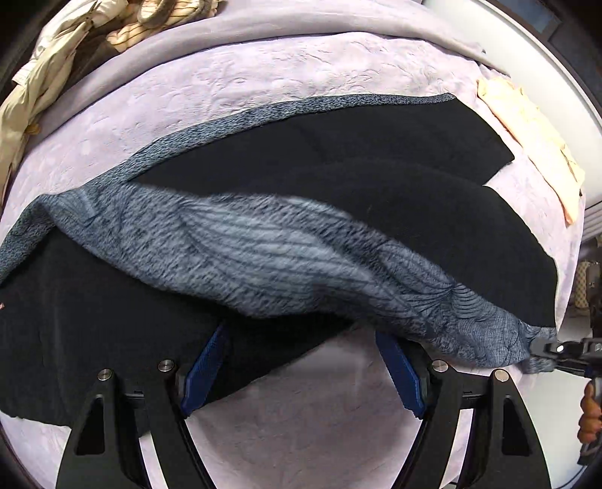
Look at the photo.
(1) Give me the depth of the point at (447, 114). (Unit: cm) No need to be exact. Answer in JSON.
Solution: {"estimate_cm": 22}
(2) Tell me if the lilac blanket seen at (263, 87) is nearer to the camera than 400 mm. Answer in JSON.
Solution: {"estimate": true}
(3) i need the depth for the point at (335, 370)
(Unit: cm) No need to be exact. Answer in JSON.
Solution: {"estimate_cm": 14}
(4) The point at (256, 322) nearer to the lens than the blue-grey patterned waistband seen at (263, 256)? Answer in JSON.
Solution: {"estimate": false}
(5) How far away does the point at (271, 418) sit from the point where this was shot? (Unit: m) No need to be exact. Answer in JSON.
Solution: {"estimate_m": 0.13}
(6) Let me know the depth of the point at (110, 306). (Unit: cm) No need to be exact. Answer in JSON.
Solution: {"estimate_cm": 11}
